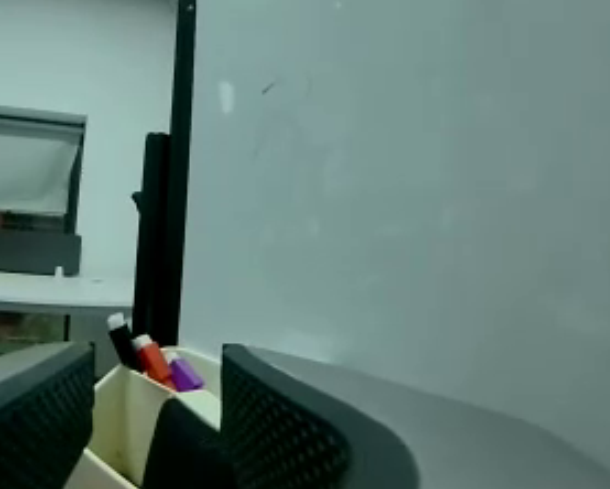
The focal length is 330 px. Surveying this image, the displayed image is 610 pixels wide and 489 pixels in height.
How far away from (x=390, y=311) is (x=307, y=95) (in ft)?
0.438

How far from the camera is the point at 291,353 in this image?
0.676ft

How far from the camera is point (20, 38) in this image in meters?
1.277

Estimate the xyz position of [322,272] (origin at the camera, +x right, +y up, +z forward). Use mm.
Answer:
(10, -16, 201)

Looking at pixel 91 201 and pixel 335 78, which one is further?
pixel 91 201

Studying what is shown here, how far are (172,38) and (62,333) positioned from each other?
2303 millimetres

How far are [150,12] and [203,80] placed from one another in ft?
7.740

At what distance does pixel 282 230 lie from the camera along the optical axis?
209mm

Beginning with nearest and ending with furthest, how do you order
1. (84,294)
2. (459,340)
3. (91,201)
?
(459,340), (84,294), (91,201)

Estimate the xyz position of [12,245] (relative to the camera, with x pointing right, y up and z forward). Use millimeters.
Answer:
(-1574, -66, 1359)

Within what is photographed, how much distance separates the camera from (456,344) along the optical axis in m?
0.177

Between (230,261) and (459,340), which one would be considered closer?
(459,340)

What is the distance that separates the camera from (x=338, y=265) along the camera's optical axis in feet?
0.649

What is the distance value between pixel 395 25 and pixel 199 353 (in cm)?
24.6

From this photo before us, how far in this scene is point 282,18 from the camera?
0.678 ft

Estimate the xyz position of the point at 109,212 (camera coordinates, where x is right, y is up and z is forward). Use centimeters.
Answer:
(-119.9, 17.7, 182.1)

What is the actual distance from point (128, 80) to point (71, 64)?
40.2 centimetres

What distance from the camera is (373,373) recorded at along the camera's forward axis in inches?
7.46

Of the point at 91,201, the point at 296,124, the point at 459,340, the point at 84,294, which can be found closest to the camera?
the point at 459,340

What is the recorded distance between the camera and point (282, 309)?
0.209 meters

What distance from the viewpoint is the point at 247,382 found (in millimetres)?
86

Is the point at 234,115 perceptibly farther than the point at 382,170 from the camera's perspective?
Yes

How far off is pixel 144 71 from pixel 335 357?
90.36 inches
